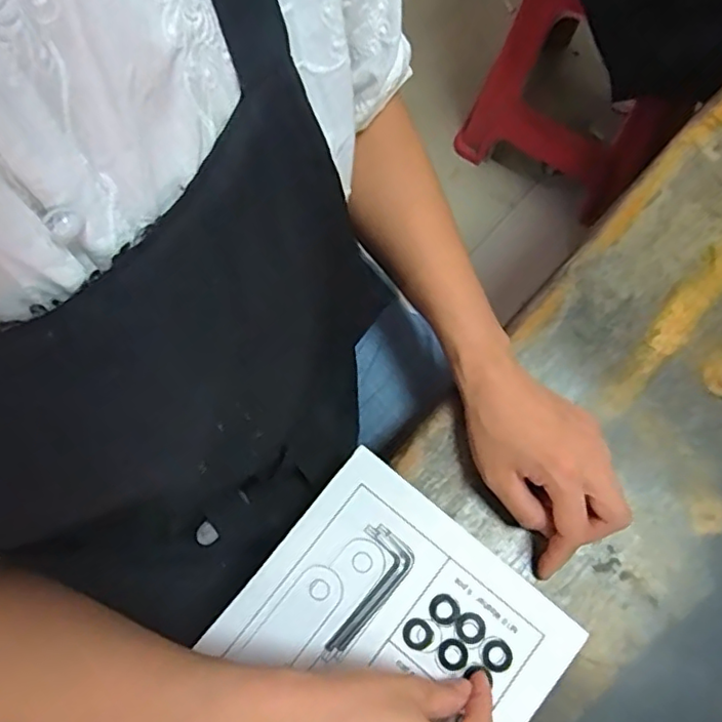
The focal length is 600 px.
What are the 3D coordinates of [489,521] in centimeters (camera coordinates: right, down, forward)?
(8.9, 11.1, 41.7)

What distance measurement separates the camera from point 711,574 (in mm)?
410

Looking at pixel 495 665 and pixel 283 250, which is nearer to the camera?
pixel 283 250

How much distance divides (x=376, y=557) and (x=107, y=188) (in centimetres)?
29.5

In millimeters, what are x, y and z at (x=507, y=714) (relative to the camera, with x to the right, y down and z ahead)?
(93, 225, 382)

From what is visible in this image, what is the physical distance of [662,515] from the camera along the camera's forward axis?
420mm

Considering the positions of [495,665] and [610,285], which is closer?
[495,665]

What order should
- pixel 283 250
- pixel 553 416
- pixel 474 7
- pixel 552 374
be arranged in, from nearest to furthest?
pixel 283 250 < pixel 553 416 < pixel 552 374 < pixel 474 7

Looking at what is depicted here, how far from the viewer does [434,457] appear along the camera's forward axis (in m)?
0.430

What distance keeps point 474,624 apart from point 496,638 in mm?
17

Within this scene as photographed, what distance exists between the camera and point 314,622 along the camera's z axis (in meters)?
0.397

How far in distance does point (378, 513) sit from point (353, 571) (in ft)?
0.138

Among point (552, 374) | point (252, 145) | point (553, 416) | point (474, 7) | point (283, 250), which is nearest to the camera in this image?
point (252, 145)

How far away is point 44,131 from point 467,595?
0.356 m

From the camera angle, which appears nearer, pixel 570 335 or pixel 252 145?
pixel 252 145

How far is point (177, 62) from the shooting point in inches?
7.96

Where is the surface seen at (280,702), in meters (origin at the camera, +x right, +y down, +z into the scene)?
(-0.040, 0.170, 0.300)

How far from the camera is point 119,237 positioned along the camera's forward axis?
8.48 inches

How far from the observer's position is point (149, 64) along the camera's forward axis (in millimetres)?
191

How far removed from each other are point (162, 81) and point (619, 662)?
16.53 inches

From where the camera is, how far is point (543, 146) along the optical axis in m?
1.129

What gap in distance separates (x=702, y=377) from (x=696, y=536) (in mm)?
114

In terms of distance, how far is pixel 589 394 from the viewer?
1.452 feet
